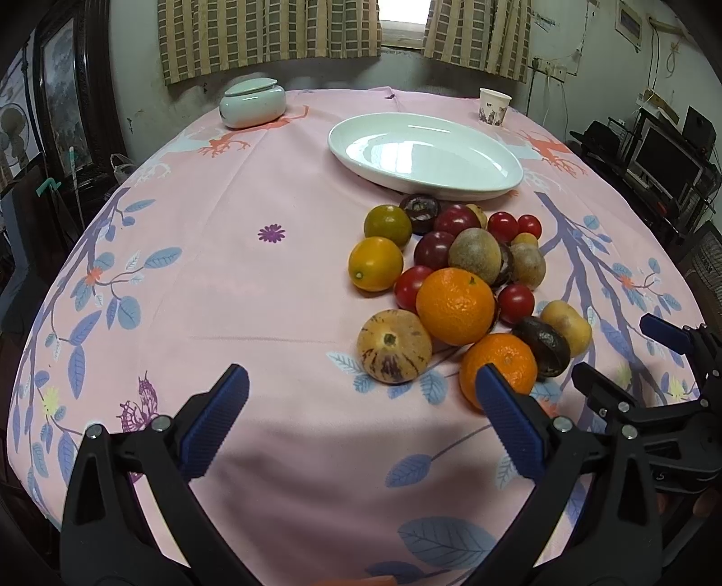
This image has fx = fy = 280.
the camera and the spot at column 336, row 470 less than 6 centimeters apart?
No.

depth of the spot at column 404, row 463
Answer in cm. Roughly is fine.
13

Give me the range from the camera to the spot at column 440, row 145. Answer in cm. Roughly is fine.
37

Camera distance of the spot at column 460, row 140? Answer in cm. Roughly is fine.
38

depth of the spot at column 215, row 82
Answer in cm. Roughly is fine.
84

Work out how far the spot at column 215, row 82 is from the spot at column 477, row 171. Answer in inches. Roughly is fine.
47

